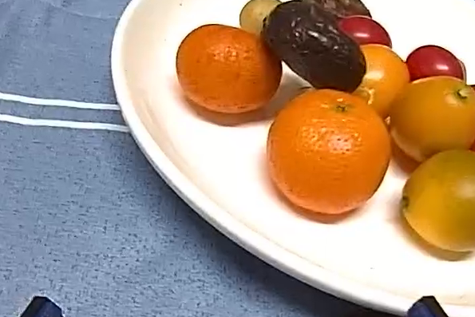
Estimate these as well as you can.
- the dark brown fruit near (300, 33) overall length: 4 cm
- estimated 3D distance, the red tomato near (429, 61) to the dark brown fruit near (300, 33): 7 cm
